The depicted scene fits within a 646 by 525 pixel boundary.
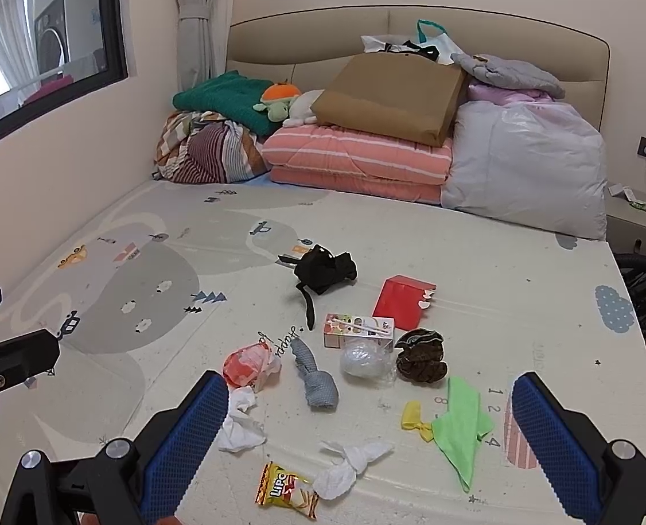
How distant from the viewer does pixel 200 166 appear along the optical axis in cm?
123.9

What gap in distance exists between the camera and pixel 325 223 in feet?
3.09

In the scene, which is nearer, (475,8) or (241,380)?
(241,380)

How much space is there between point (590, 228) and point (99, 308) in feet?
4.33

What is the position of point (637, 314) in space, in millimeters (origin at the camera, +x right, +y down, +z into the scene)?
(1179, 187, 932)

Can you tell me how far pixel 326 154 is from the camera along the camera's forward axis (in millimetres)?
1033

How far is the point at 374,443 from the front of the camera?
1.452 feet

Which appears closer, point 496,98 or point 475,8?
point 496,98

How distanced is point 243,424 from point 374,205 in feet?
2.36

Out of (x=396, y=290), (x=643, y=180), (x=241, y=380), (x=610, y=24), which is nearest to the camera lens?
(x=241, y=380)

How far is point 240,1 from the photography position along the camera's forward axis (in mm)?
1389

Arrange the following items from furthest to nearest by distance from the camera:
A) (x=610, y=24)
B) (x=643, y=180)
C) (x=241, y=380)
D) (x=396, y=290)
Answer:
(x=643, y=180), (x=610, y=24), (x=396, y=290), (x=241, y=380)

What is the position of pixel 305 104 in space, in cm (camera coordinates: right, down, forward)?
(-7.2, -54.3, 113.3)

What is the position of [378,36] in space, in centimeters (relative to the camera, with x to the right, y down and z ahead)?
(18.7, -88.3, 116.3)

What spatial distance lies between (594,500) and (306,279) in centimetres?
64.1

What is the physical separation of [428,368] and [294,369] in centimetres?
22.3

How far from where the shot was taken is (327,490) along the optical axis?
1.271ft

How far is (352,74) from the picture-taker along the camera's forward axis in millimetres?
1044

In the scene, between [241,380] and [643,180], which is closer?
[241,380]

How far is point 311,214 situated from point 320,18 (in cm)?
95.8

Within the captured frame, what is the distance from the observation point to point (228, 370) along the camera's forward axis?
532mm

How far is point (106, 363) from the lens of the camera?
603mm

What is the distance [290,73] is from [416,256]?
113.8 cm
